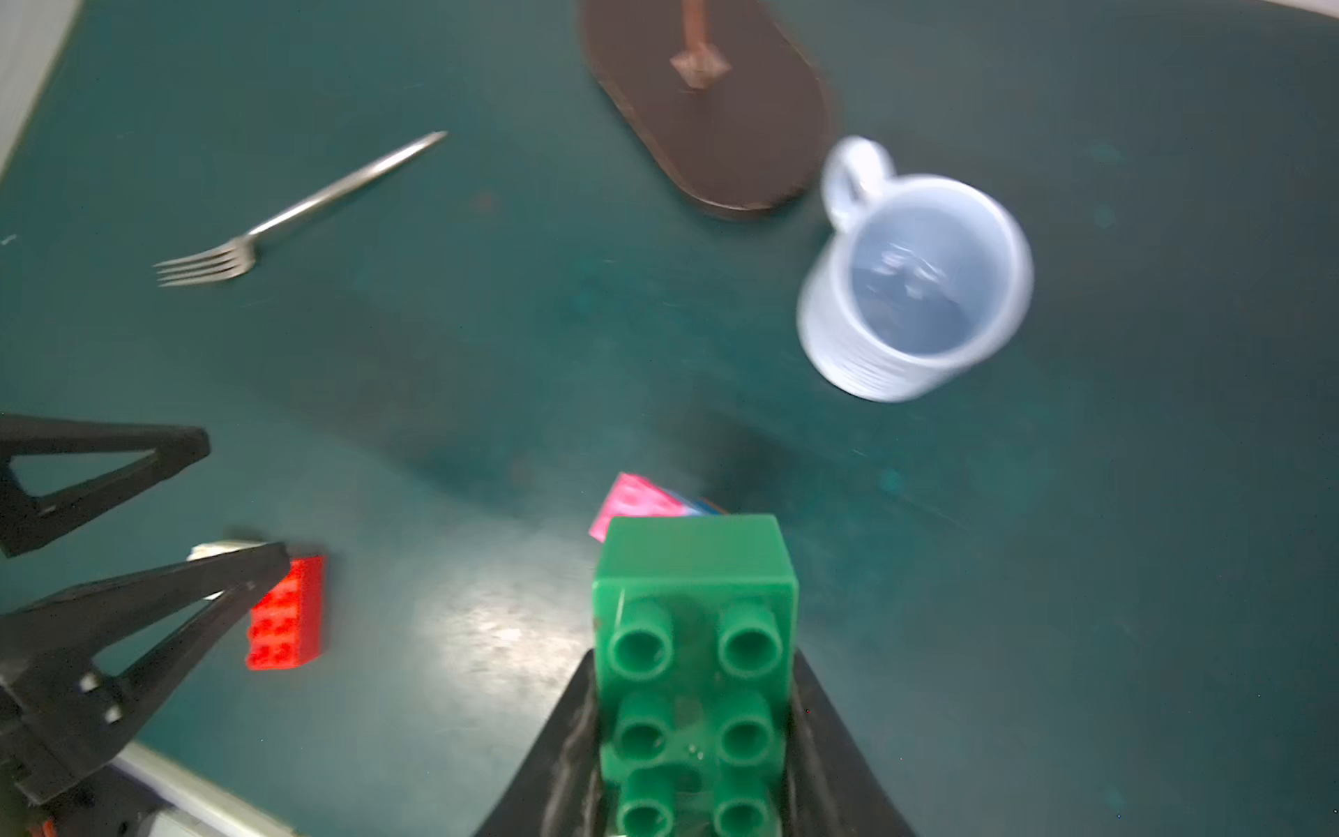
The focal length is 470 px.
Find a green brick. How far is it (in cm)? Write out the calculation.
Position in the image: (694, 579)
Edges: (596, 676), (791, 676)
Size in pixels = 791 - 596 = 195 px
True size ≈ 2.9 cm
Depth = focal length · true size / size in pixels = 470 · 2.9 / 195 = 7.0 cm
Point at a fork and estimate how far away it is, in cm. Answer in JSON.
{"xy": [216, 266], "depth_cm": 37.7}
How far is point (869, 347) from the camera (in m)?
0.23
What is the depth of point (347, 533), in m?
0.34
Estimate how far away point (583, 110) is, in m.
0.36
